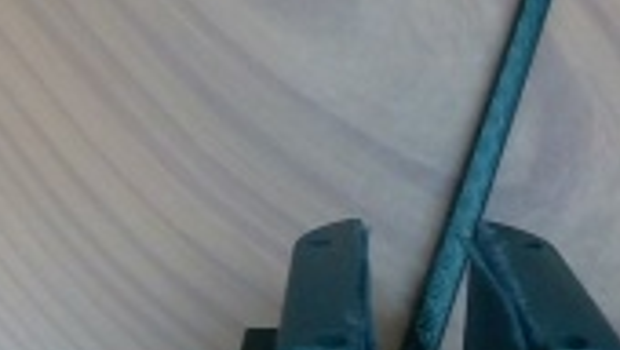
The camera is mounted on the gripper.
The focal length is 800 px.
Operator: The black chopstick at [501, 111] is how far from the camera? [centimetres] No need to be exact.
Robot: 13 centimetres from the camera.
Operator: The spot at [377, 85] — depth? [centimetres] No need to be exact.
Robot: It's about 13 centimetres away.
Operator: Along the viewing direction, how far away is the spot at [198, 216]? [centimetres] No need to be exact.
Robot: It's about 13 centimetres away.
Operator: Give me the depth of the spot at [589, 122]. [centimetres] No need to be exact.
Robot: Its depth is about 14 centimetres.
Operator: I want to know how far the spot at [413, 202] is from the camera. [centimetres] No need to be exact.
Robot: About 13 centimetres.
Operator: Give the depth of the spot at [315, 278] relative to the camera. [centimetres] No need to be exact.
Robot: Its depth is about 9 centimetres.
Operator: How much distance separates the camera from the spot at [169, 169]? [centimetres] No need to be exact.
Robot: The camera is 13 centimetres from the spot at [169, 169].
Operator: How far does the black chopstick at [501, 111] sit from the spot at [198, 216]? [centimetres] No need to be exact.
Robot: It comes to 5 centimetres.
